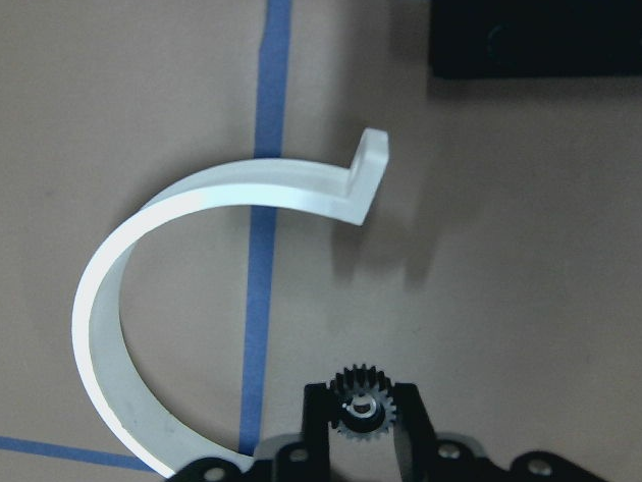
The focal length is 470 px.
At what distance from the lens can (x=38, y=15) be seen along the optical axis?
15.7cm

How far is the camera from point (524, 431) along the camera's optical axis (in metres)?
0.220

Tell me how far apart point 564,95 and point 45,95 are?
179 mm

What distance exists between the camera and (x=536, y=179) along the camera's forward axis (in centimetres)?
16.9

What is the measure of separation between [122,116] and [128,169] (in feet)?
0.065

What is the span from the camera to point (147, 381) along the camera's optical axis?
0.735ft

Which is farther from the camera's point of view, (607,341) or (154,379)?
(154,379)

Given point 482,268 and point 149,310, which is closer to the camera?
point 482,268

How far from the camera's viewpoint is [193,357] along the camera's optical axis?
0.708ft

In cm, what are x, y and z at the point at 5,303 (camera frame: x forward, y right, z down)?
(21.0, -14.0, 2.8)

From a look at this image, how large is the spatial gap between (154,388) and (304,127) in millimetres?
145

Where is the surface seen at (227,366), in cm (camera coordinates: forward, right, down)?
(21.6, -4.3, 5.7)

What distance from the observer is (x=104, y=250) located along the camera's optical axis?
16.8 centimetres

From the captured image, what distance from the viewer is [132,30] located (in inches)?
6.19

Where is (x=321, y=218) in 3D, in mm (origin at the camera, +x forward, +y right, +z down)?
(181, 0, -9)

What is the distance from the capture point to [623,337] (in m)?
0.194

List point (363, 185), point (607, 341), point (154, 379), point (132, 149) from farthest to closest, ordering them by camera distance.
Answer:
1. point (154, 379)
2. point (607, 341)
3. point (132, 149)
4. point (363, 185)

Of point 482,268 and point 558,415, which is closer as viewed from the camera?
point 482,268

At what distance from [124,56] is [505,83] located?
12.8cm

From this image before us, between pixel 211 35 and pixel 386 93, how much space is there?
6.1 centimetres

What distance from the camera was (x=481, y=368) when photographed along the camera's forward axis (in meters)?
0.206

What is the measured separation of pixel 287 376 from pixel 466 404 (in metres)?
0.083

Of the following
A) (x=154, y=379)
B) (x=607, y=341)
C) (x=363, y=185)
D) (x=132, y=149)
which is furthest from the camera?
(x=154, y=379)
